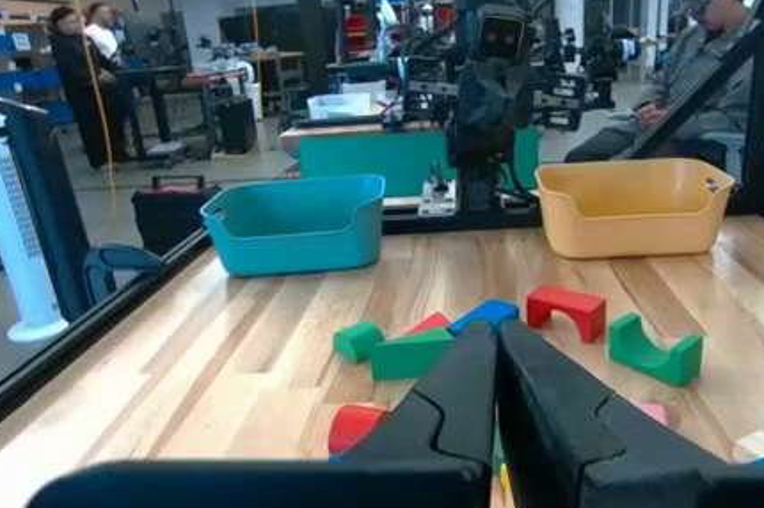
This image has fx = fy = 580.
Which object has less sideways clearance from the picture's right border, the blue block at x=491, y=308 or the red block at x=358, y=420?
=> the blue block
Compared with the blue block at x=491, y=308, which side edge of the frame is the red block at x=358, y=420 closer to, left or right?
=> left
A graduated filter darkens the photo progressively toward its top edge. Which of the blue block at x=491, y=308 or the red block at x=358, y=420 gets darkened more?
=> the blue block
